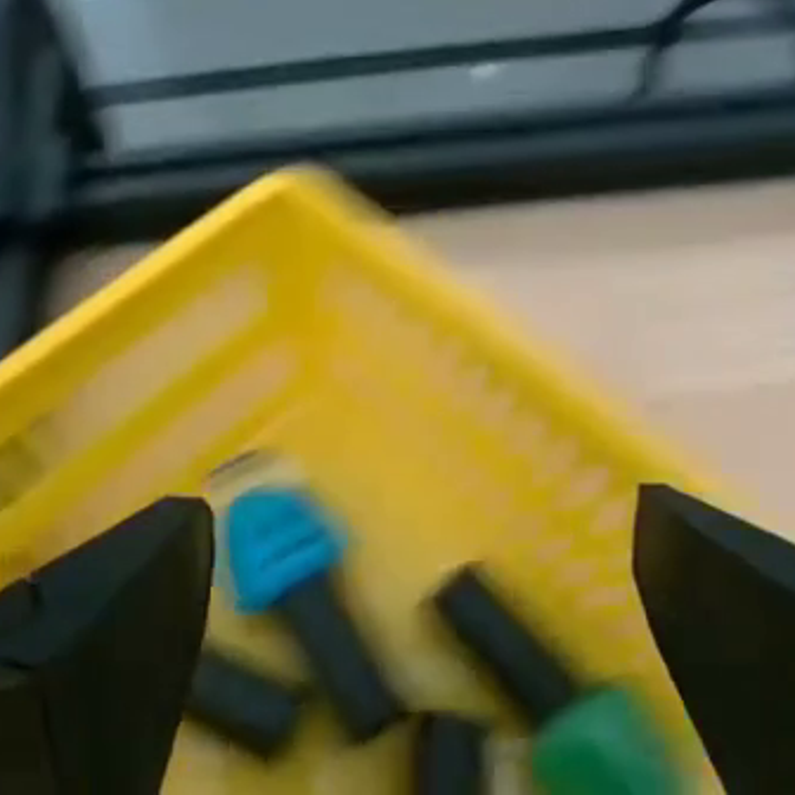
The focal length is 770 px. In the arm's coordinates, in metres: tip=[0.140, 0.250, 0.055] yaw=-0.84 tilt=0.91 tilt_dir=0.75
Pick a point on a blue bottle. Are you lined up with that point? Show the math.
Blue bottle: at (292, 564)
Where the gripper would land, going straight down: (404, 625)
Offset right in the picture ~ -0.023 m
Offset up in the picture ~ 0.009 m
Picture right, in the arm's axes = (cos(yaw), sin(yaw)) = (cos(-0.84), sin(-0.84)) = (0.667, -0.745)
Picture up, in the arm's axes = (-sin(yaw), cos(yaw)) = (0.745, 0.667)
Move = offset right * picture right + offset up * picture up = -0.023 * (0.667, -0.745) + 0.009 * (0.745, 0.667) = (-0.009, 0.023) m
Goal = tip + move = (0.140, 0.250) + (-0.009, 0.023) = (0.131, 0.273) m
Distance to move = sqrt((-0.009)**2 + 0.023**2) = 0.025 m
Lined up (within 0.02 m)? 0.025 >= 0.02, so no
